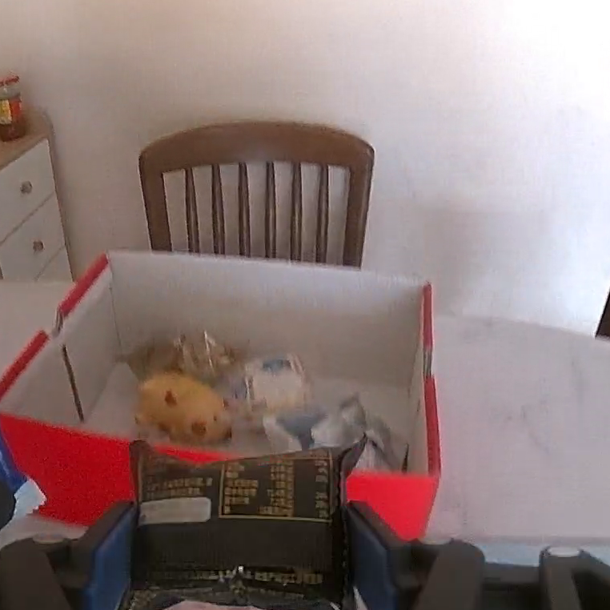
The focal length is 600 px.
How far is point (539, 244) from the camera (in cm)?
116.6
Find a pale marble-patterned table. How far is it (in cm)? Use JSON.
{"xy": [535, 436], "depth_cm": 45.9}
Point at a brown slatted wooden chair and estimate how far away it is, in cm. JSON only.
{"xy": [258, 195], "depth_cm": 116.1}
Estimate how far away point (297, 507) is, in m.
0.13
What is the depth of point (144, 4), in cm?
98.4
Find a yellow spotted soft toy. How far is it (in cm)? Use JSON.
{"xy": [182, 407], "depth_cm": 44.0}
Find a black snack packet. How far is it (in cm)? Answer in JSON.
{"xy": [242, 506], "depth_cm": 12.7}
